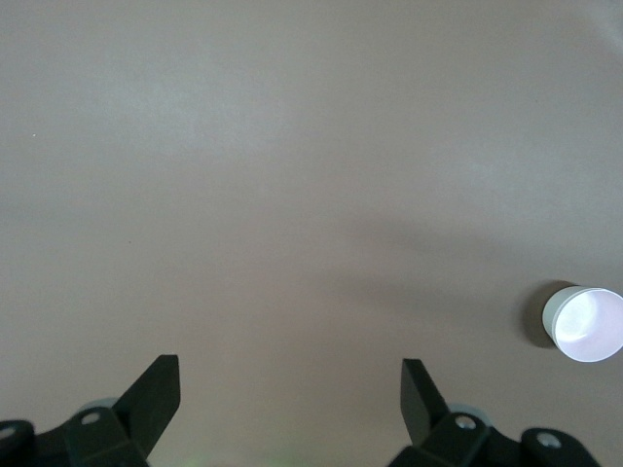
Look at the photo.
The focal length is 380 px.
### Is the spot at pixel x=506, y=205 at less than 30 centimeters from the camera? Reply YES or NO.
NO

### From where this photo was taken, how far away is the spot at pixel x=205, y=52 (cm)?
Estimated at 54 centimeters.

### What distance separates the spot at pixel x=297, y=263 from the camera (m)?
Estimated at 0.60 meters.

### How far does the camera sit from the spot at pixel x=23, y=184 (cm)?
It's roughly 57 centimeters from the lens.

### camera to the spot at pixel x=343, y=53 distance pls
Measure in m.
Maybe 0.54 meters.

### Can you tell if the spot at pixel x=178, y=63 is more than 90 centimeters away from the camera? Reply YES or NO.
NO

